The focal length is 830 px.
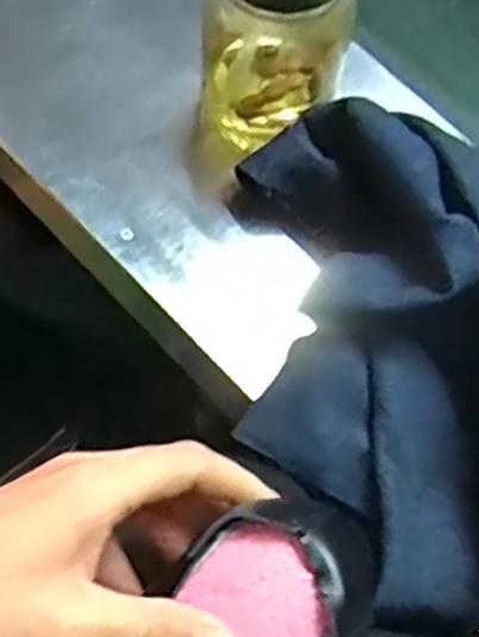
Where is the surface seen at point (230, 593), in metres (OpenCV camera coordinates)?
(-0.003, 0.099, 0.293)

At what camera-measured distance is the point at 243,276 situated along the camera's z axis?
724 millimetres

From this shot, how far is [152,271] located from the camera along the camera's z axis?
0.54 meters

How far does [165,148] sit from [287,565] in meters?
0.36

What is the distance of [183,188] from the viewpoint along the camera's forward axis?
564mm

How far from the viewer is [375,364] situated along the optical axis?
1.474 ft

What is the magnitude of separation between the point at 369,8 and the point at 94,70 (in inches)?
8.86

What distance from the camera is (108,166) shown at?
569 mm

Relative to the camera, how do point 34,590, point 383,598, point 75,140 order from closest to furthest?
1. point 34,590
2. point 383,598
3. point 75,140

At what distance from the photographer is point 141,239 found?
1.756ft

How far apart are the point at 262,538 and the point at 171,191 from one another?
31.7 cm

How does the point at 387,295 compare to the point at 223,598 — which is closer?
the point at 223,598

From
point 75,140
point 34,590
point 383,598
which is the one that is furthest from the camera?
point 75,140

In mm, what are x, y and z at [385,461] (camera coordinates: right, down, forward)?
(77, 76, 438)

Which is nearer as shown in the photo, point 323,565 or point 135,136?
point 323,565

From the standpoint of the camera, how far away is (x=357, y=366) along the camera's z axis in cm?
45.2

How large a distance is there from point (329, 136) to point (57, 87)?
208 millimetres

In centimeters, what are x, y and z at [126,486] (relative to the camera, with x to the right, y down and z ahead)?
(-4.1, 6.1, 29.7)

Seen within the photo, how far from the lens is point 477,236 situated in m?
0.42

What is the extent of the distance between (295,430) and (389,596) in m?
0.10

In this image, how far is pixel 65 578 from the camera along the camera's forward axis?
0.28 meters

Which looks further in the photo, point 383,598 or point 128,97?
point 128,97

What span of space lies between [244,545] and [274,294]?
1.488 feet
